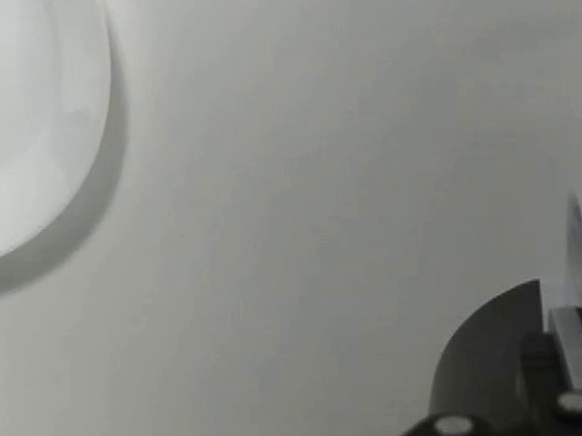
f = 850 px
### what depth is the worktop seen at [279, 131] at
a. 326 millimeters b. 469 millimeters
a.

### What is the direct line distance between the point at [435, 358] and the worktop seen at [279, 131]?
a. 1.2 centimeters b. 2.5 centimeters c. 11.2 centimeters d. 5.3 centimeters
c.

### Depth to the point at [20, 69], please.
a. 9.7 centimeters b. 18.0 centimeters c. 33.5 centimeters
c.

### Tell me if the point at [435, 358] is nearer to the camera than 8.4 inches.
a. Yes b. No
b.

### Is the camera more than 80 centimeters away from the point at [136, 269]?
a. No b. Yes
a.

